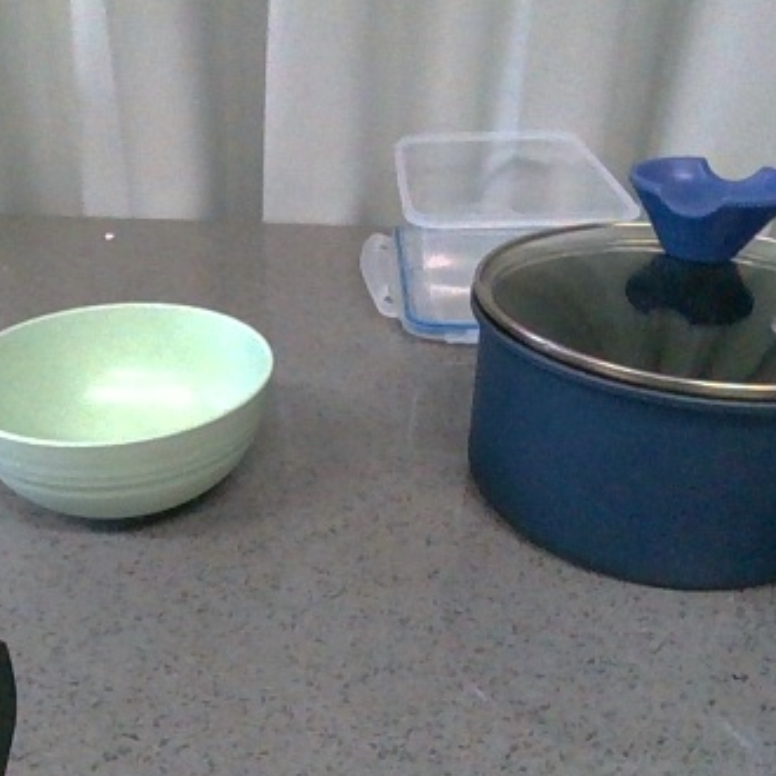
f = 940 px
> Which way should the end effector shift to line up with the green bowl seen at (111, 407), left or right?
left
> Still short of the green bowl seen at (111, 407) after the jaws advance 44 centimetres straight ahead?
no
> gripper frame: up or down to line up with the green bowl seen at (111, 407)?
down
